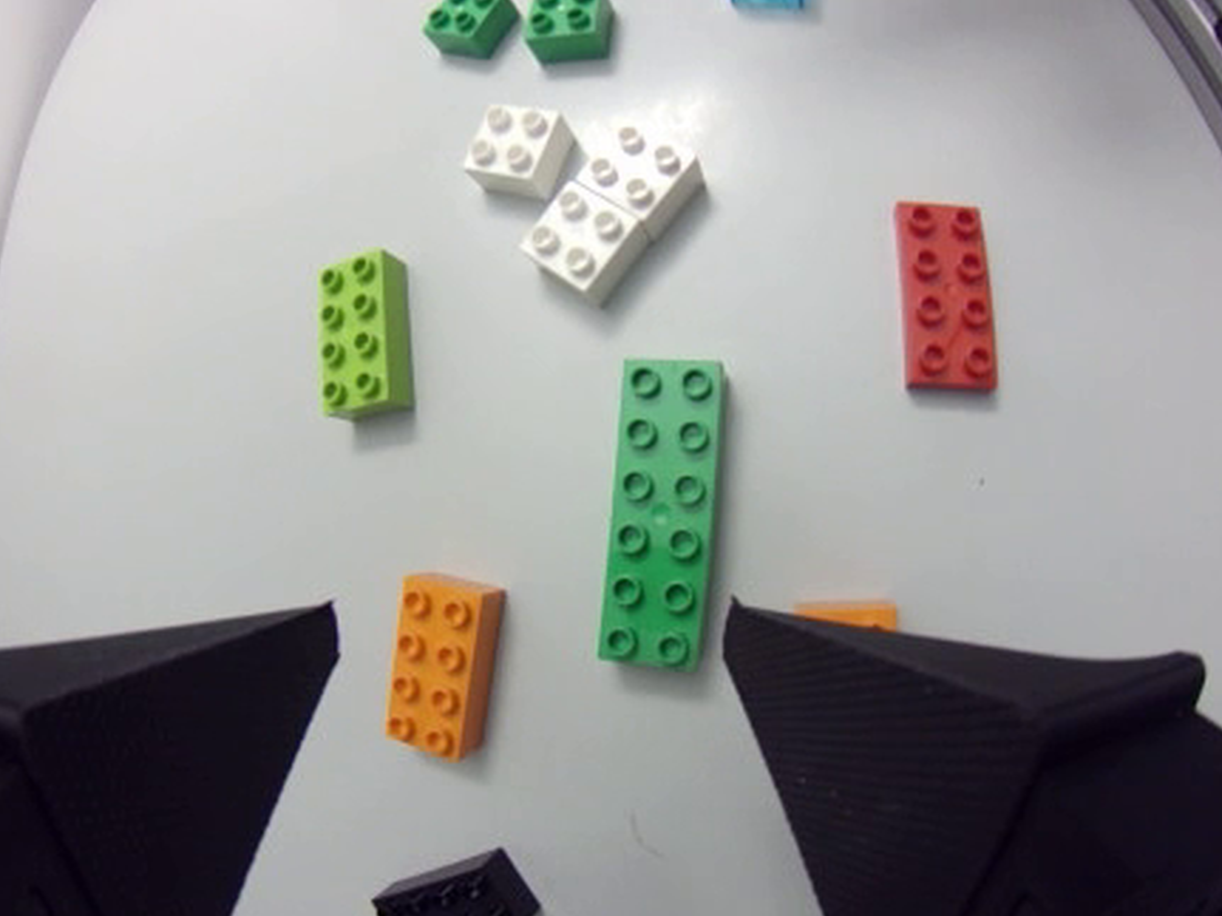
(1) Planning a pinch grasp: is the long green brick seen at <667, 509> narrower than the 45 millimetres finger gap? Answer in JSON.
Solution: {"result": true}
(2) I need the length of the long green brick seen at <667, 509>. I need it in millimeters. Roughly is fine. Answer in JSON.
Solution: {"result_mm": 95}
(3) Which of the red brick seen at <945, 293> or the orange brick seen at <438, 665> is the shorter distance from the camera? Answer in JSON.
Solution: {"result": "red brick"}
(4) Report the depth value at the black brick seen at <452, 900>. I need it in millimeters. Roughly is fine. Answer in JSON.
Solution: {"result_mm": 202}
